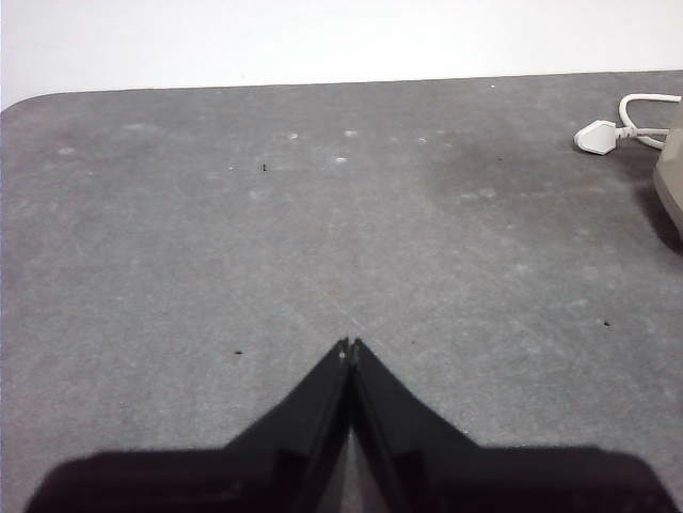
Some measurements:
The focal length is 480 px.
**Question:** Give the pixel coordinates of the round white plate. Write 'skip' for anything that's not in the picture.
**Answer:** skip

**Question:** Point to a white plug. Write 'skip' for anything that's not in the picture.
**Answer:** <598, 135>

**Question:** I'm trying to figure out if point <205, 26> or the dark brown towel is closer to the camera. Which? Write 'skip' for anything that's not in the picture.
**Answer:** skip

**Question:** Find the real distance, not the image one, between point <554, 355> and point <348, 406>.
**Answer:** The distance is about 7.8 in.

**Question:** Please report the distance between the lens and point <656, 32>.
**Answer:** The camera is 27.8 in from point <656, 32>.

